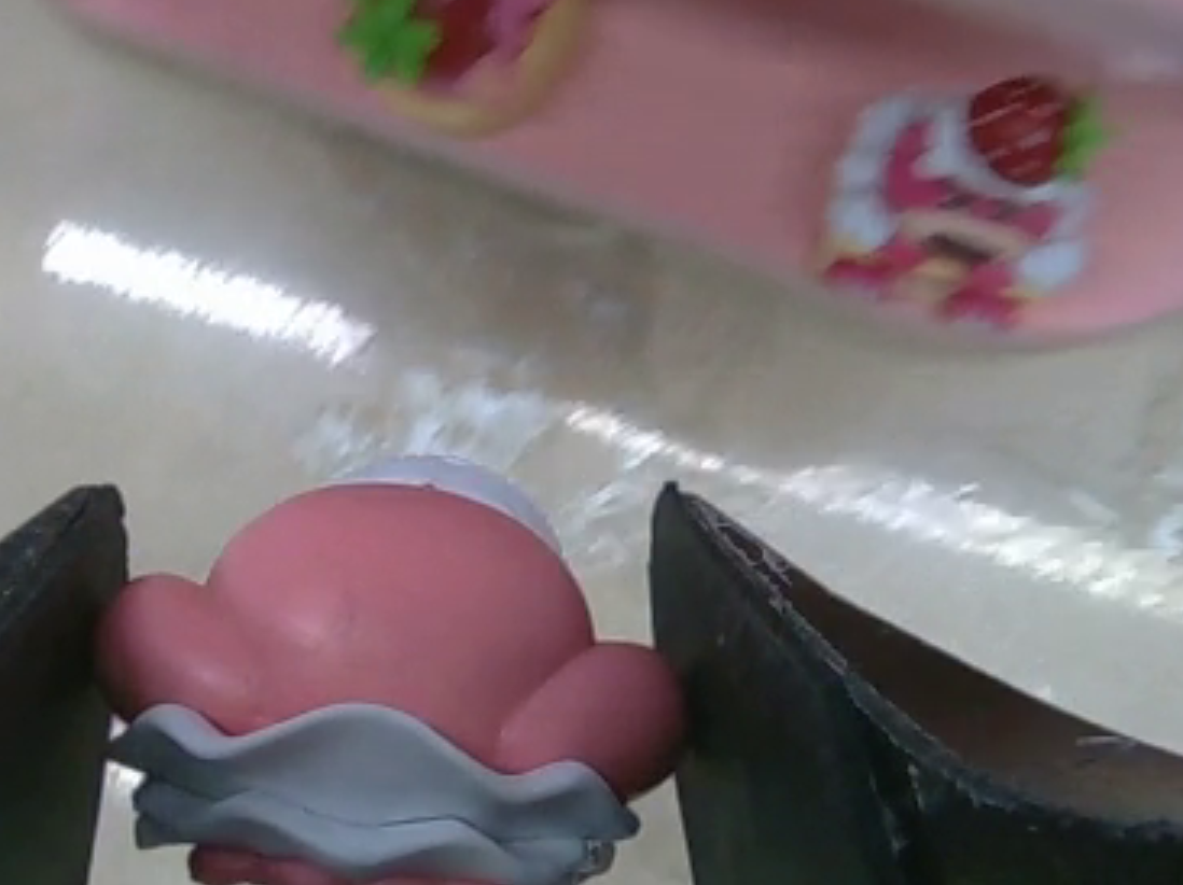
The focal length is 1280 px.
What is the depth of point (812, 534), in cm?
32.2
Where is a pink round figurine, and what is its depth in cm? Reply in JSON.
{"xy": [383, 718], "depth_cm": 10.6}
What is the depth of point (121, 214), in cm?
36.3
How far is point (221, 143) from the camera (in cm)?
36.3
